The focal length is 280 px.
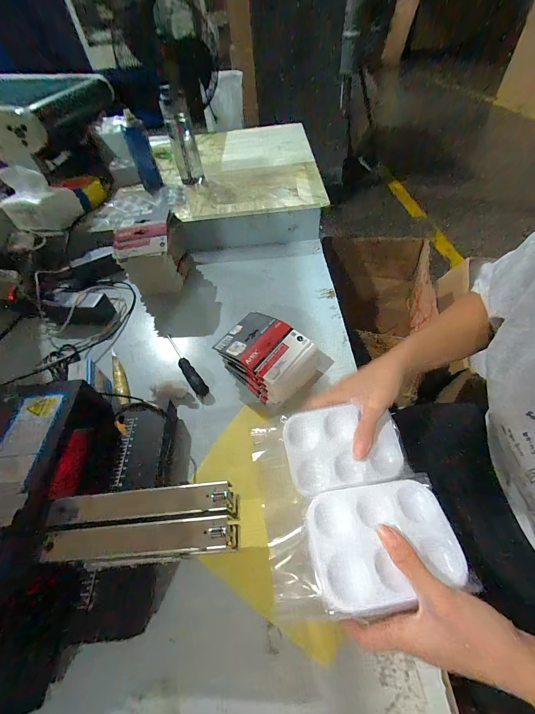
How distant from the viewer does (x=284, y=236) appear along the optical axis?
737 mm

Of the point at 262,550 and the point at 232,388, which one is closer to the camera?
the point at 262,550

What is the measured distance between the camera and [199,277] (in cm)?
68.8

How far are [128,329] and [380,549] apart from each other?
563 mm

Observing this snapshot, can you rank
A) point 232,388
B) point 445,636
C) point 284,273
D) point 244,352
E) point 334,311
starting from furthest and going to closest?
1. point 284,273
2. point 334,311
3. point 232,388
4. point 244,352
5. point 445,636

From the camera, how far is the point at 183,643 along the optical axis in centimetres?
30.7

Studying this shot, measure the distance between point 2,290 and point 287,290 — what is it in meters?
0.62

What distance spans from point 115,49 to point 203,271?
5.865 feet

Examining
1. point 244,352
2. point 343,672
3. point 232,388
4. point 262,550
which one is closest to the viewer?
point 343,672

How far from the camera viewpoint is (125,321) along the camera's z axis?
606mm

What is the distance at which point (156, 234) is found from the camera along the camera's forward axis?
1.832 ft

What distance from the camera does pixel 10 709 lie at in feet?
0.82

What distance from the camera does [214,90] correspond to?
164.5 centimetres

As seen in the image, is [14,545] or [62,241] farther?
[62,241]

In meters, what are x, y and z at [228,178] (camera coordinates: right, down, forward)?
(-0.120, -0.545, 0.861)

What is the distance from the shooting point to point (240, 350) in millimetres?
434

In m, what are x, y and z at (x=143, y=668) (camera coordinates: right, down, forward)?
(-0.127, 0.319, 0.288)

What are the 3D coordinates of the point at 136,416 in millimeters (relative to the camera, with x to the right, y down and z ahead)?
(-192, 87, 412)

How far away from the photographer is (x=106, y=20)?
144.1cm

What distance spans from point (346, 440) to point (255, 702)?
0.26 metres

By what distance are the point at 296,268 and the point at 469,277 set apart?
634 millimetres

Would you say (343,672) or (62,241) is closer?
(343,672)

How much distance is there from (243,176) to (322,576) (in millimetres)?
959
